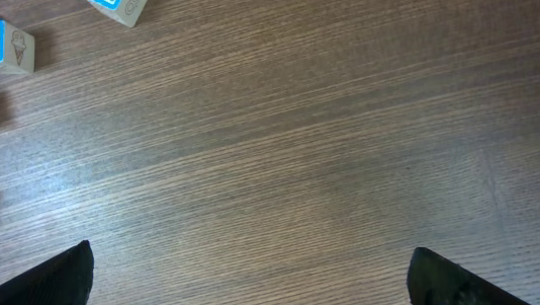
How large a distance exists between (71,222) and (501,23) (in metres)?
0.352

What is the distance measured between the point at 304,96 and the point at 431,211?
0.122 m

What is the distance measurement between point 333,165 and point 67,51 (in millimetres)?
224

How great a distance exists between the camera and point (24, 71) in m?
0.237

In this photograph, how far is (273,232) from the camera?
24.1 cm

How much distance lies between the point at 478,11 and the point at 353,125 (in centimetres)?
12.5

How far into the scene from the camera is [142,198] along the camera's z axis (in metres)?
0.242

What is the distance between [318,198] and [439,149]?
0.094m

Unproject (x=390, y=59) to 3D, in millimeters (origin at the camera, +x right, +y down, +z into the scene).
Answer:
(89, -69, 245)

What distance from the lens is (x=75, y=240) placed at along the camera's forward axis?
241mm

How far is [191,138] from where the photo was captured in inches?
9.57

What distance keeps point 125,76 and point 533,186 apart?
12.13 inches

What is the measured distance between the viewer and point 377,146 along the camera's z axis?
24.3 cm

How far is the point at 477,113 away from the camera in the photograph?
0.798 ft

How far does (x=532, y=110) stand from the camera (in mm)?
243

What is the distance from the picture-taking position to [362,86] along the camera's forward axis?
0.244 meters

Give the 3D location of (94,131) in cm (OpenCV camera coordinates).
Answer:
(-13.5, -1.6, 24.3)

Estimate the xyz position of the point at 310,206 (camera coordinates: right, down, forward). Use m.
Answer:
(0.029, 0.039, 0.241)
